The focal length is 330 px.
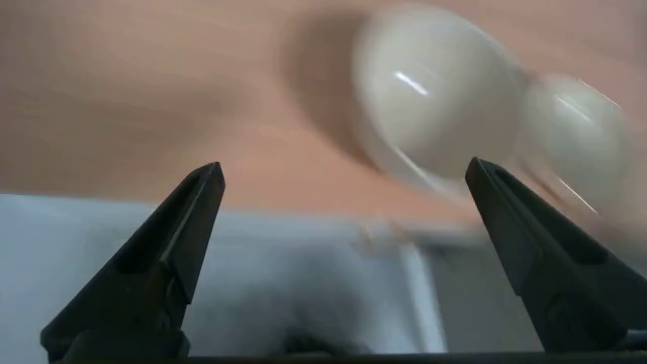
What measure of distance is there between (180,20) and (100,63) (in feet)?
0.196

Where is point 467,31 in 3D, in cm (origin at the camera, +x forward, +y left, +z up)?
(22.9, -10.3, 10.8)

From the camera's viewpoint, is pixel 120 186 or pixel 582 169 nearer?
pixel 120 186

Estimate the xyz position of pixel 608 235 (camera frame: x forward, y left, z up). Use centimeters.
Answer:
(29.7, -26.4, -4.5)

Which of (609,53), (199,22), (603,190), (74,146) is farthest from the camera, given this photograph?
(609,53)

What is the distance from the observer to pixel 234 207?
7.82 inches

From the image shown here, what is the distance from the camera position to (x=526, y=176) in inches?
11.19

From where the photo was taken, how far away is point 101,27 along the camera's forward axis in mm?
205

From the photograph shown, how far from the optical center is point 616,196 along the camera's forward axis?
317 millimetres

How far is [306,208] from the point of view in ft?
0.699

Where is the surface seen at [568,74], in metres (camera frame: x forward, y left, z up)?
(0.356, -0.273, 0.122)

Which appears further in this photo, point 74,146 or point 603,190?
point 603,190

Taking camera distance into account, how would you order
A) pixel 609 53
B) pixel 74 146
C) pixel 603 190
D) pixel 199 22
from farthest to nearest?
pixel 609 53 > pixel 603 190 > pixel 199 22 > pixel 74 146

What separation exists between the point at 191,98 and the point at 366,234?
0.473ft

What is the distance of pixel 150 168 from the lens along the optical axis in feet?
0.623

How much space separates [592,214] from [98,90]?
0.406 m

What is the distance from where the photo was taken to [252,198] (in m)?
0.203

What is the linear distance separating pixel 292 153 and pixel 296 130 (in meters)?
0.017

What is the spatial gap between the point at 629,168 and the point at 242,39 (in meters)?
0.403

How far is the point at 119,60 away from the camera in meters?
0.203

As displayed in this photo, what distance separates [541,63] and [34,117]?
0.435m

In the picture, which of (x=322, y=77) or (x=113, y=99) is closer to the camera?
(x=113, y=99)

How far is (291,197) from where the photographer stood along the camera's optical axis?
212mm
